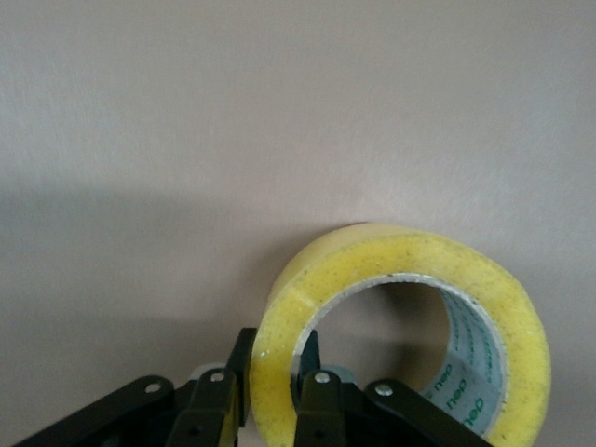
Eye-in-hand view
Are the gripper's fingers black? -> Yes, they are.
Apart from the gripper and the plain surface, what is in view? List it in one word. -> Tape
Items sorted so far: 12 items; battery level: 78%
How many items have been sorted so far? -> So far, 12 items have been sorted.
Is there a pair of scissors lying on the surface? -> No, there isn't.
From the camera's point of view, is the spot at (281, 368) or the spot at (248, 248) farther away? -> It's the spot at (248, 248).
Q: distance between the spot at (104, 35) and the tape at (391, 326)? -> Estimated: 19.0 cm.
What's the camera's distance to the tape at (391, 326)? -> I'd say 18.2 cm.
